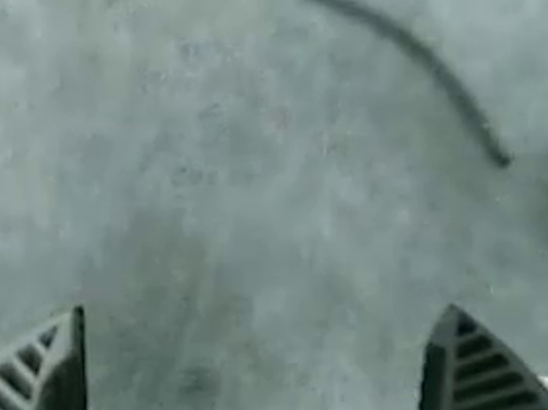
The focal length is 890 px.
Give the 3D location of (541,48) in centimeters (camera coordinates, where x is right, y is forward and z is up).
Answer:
(7.8, 27.5, 4.7)

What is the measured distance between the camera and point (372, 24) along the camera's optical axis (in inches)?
9.92

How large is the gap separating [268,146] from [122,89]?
4.2 centimetres

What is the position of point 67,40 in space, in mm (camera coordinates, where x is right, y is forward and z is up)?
(-51, 216, 41)

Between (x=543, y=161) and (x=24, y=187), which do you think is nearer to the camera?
(x=24, y=187)

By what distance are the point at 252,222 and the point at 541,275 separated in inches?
3.51

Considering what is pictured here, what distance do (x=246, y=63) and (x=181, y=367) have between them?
0.081 m

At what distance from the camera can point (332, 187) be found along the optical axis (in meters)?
0.244

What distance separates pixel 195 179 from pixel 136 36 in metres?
0.040

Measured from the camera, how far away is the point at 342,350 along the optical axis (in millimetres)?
241

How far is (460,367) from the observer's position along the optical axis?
10.9 centimetres

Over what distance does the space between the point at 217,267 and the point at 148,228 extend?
0.021 metres

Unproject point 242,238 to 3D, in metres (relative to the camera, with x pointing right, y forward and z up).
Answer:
(-0.008, 0.233, -0.009)

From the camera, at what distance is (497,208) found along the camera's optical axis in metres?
0.265

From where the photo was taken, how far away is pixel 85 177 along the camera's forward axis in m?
0.216

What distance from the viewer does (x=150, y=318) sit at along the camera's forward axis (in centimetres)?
22.2

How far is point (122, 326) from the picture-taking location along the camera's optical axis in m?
0.219

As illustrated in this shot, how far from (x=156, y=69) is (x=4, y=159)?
0.045 m

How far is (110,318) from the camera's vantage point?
8.58 inches
